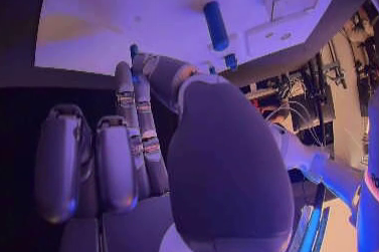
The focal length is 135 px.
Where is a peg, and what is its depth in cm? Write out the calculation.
Pixel: (216, 25)
Edges: (209, 2), (222, 51)
Size in pixels = √((222 - 209)² + (51 - 2)²) = 51 px
True size ≈ 4.4 cm
Depth = focal length × true size / size in pixels = 135 × 4.4 / 51 = 11.6 cm
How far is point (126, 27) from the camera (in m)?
0.132
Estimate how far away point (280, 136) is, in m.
0.327
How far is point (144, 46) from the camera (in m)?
0.177
